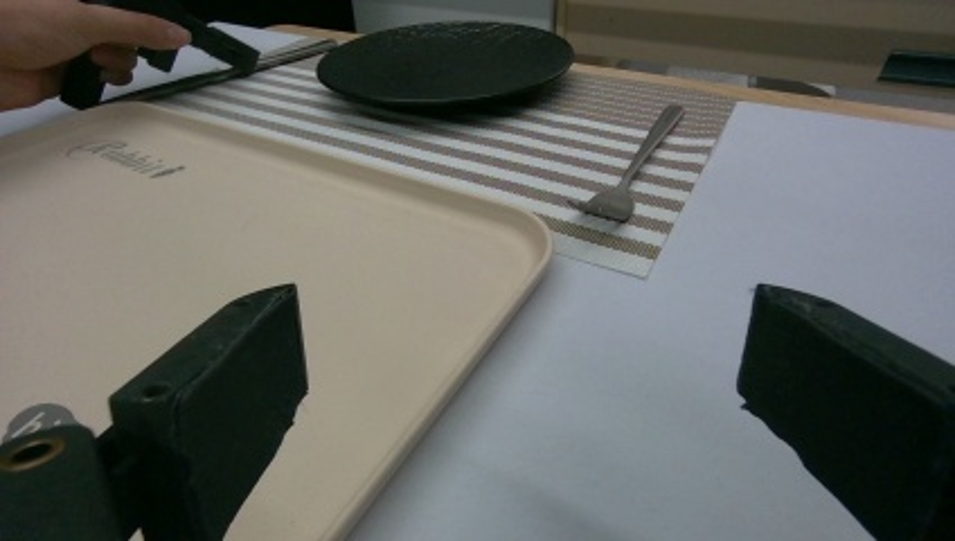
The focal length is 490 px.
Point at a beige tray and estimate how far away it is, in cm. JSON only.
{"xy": [170, 213], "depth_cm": 26.9}
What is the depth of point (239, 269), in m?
0.228
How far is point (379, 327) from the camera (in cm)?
19.6
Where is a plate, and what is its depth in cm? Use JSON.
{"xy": [435, 64], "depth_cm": 42.4}
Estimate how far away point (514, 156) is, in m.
0.306
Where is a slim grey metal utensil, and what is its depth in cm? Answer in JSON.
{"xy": [609, 206], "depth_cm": 25.7}
